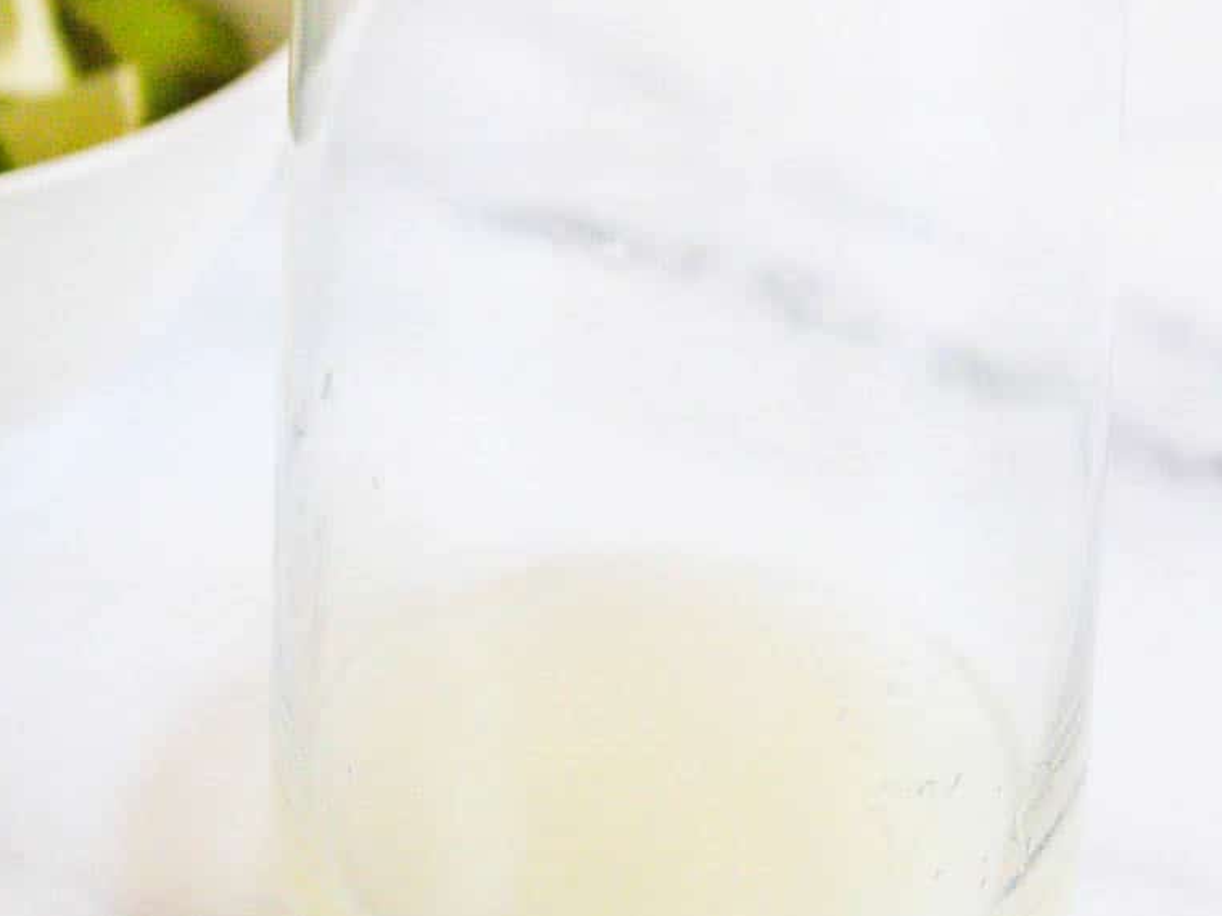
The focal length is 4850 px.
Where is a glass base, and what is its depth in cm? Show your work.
Location: (670, 839)
Opposite edges: (288, 804), (1065, 879)
Span in the image = sqrt((1065 - 288)**2 + (879 - 804)**2) = 781 px
True span ~ 7.3 cm
Depth = focal length * true span / span in the image = 4850 * 7.3 / 781 = 45.3 cm
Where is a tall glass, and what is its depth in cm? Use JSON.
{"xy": [696, 202], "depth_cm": 44.4}
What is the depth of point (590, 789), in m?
0.452
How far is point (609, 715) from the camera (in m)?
0.458
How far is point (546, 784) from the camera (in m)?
0.454
